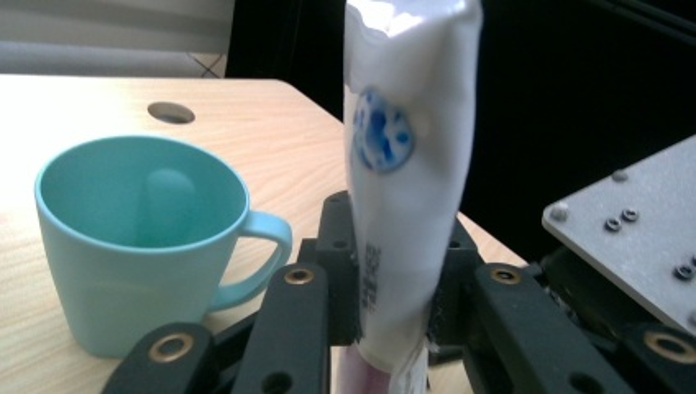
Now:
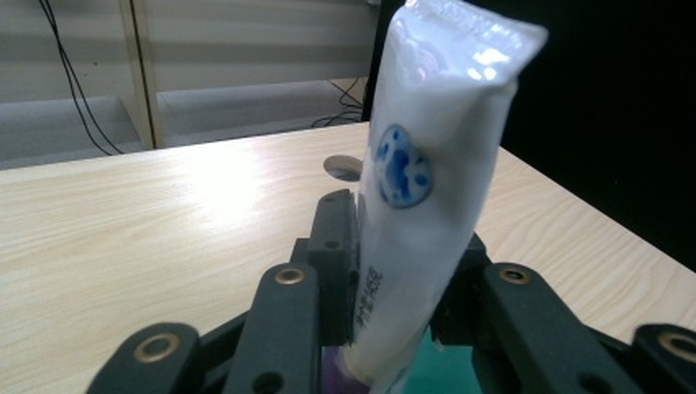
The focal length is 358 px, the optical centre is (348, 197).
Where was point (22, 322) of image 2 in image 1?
out of view
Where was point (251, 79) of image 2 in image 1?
[92, 41]
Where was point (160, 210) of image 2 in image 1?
out of view
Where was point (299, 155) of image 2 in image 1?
[124, 98]
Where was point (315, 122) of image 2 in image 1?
hidden
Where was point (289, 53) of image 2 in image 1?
[140, 17]
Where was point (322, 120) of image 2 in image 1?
hidden
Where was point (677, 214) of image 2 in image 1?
[474, 182]
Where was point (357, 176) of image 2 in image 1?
[183, 121]
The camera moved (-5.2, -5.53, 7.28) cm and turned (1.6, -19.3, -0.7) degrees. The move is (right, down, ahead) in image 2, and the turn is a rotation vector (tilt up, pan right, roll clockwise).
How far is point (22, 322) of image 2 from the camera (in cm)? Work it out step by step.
Match in image 1: out of view, so can't triangulate
Estimated depth ≈ 19.9 cm
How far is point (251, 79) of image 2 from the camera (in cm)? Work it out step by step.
Match in image 1: (92, 41)
Lens distortion: small
Without the rotation = (92, 41) rotated by (-1.6, 19.3, 0.7) degrees = (247, 73)
Parallax in y = 73 − 79 = -6 px, too small to triangulate
Estimated depth ≈ 151.3 cm
